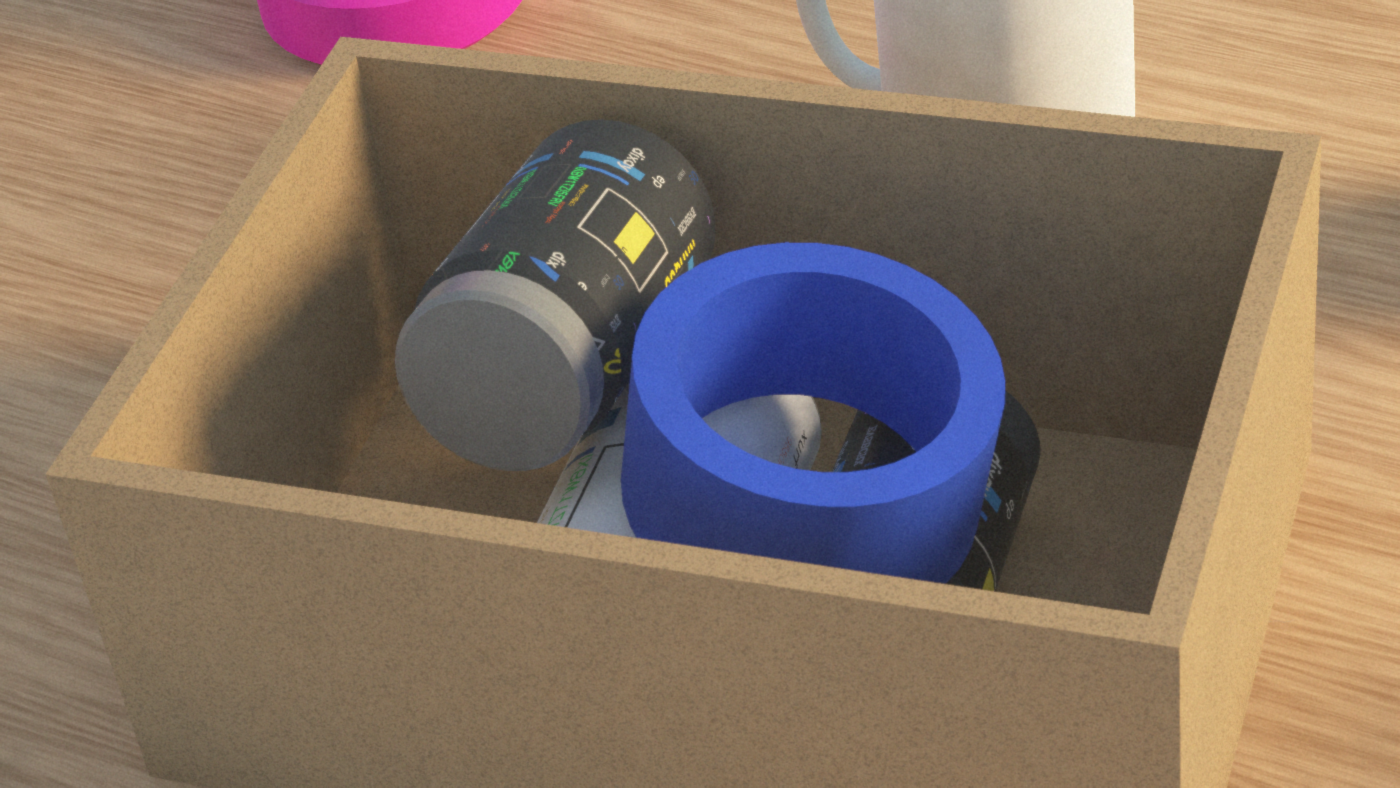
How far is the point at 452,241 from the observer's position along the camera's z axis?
0.97 m

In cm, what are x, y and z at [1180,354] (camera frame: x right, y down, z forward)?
(14.3, -1.2, 90.5)

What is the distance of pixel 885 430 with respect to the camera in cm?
86.9

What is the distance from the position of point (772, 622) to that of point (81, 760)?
0.25m

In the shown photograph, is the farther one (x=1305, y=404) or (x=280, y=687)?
(x=1305, y=404)

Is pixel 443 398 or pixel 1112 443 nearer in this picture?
pixel 443 398

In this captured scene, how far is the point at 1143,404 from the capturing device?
36.33 inches

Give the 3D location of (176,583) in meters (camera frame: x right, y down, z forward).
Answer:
(-0.140, 0.051, 0.813)

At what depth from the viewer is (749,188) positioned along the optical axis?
0.91m

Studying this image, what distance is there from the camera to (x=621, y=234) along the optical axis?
853 millimetres

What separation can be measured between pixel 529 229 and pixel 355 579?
115mm

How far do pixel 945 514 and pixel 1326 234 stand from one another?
0.26 m

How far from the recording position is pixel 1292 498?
2.933 feet

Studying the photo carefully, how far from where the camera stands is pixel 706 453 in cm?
78.4

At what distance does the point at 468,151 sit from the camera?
3.084 ft

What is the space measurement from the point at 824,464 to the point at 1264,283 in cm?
18.4

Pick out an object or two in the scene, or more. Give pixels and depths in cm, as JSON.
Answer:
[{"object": "jar", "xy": [551, 295], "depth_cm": 82.2}]

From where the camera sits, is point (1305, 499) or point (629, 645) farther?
point (1305, 499)
